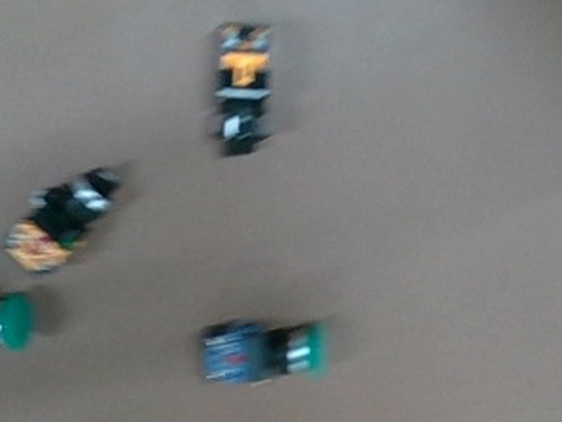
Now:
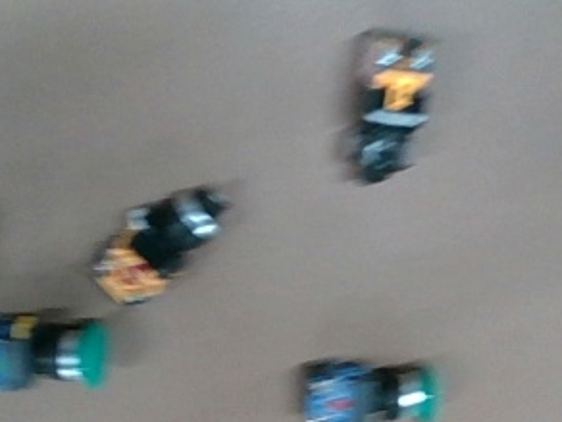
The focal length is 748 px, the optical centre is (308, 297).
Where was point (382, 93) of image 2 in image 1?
[229, 73]
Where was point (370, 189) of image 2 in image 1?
[238, 161]
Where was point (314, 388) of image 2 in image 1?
[210, 344]
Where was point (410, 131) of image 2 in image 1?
[259, 104]
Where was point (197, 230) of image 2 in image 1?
[89, 204]
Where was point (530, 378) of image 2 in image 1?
[419, 334]
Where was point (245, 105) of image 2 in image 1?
[125, 95]
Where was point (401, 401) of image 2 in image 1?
[289, 355]
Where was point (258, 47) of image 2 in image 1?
[130, 45]
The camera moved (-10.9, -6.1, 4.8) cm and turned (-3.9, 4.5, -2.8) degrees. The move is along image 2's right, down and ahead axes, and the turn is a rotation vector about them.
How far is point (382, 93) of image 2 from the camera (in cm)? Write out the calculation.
Match in image 1: (229, 73)
Lens distortion: small
With the camera's turn undone = (229, 73) rotated by (3.9, -4.5, 2.8) degrees = (179, 8)
Disparity in x = 179 - 382 = -203 px
Pixels from centre = 179 - 308 = -129 px
Depth = (focal length * move right - pixels from centre * move ahead) / disparity = (748 * (-10.9) - (-129) * 4.8) / (-203) = (-8153.2 - (-619.2)) / (-203) = -7534 / (-203) = 37.1 cm
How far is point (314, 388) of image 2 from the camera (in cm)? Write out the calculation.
Match in image 1: (210, 344)
Lens distortion: small
With the camera's turn undone = (210, 344) rotated by (3.9, -4.5, 2.8) degrees = (149, 287)
Disparity in x = 149 - 314 = -165 px
Pixels from centre = 149 - 308 = -159 px
Depth = (focal length * move right - pixels from centre * move ahead) / disparity = (748 * (-10.9) - (-159) * 4.8) / (-165) = (-8153.2 - (-763.2)) / (-165) = -7390 / (-165) = 44.8 cm
